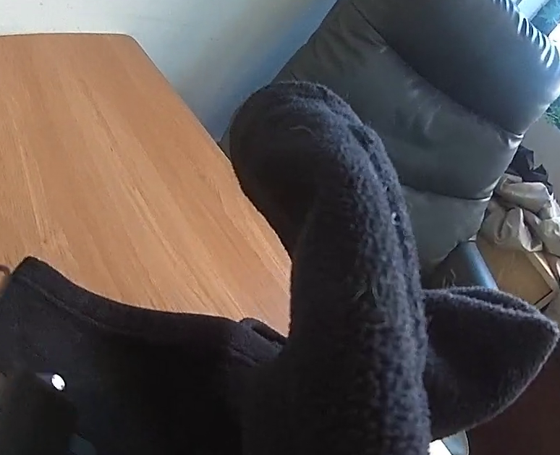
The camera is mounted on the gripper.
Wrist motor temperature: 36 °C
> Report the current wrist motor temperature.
The wrist motor temperature is 36 °C.
> Distance of the wooden table at pixel [6, 142] from the lens?
411 millimetres
> What's the distance to the spot at [495, 43] from the camera position?
860 millimetres
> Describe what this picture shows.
A dark, fuzzy fabric item is held up close to the camera, with a wooden tabletop on the left and a dark padded leather chair behind it.
> Along the viewing direction, how far away is the dark leather chair at pixel [446, 64]?
902 millimetres
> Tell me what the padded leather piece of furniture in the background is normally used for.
It is normally used for sitting on.
> Estimate how far from the lens the spot at [423, 246] is.
1116 millimetres
